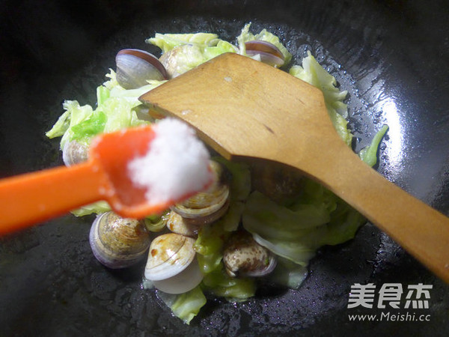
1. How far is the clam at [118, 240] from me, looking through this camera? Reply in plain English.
Its depth is about 36.2 centimetres.
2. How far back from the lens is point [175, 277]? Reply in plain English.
Approximately 36.3 centimetres.
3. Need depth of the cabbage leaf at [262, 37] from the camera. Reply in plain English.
It's 44.4 centimetres away.
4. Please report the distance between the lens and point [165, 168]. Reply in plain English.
Estimated at 26.5 centimetres.
